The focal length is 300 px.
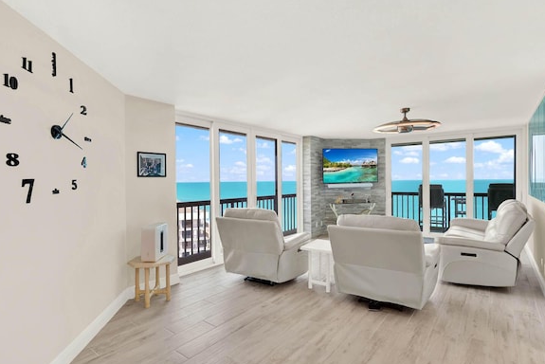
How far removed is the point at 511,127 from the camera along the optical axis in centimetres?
590

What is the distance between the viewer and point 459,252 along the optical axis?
366 centimetres

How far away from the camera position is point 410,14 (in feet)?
6.03

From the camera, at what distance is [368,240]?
2.94 m

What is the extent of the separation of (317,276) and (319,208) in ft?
10.2

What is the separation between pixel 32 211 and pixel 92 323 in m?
1.25

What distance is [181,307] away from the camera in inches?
126

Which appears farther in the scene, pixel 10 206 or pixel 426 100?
pixel 426 100

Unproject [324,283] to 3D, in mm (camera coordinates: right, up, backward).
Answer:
(635, -1243, -3652)

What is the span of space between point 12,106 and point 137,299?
7.91 feet

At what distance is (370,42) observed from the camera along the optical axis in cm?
221

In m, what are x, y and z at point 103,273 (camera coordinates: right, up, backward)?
(-1.65, -0.89, -2.91)

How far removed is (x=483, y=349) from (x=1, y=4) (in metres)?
3.98

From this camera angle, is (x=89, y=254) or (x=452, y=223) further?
(x=452, y=223)

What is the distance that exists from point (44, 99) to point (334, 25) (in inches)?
80.3

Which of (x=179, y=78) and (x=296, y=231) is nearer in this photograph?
(x=179, y=78)

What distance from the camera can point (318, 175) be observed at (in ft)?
23.4

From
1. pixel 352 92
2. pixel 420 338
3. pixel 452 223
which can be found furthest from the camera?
pixel 452 223

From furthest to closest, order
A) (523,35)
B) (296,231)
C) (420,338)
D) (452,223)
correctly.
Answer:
(296,231)
(452,223)
(420,338)
(523,35)

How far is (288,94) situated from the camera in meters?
3.53

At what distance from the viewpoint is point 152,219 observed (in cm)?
373

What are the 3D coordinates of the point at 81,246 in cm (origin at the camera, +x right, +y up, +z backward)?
(-161, -55, -252)

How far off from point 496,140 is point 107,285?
727cm
